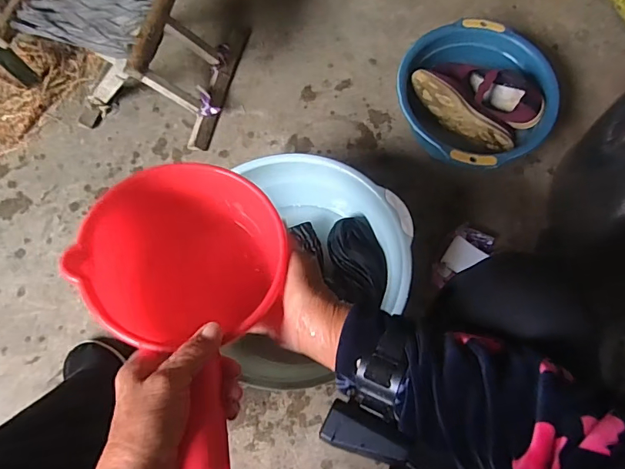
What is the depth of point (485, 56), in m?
0.815
